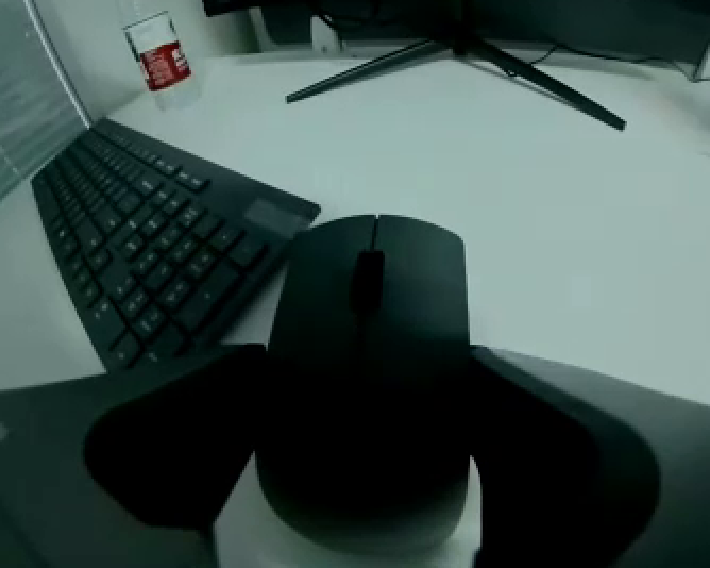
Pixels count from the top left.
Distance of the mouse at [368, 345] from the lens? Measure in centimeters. 9.9 centimeters
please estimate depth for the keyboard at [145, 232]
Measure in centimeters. 19.1 centimeters
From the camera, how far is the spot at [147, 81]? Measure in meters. 0.309 meters
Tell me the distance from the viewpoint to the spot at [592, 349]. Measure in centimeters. 12.3 centimeters
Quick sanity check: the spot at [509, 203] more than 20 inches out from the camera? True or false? false
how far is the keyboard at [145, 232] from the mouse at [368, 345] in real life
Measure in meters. 0.176 meters
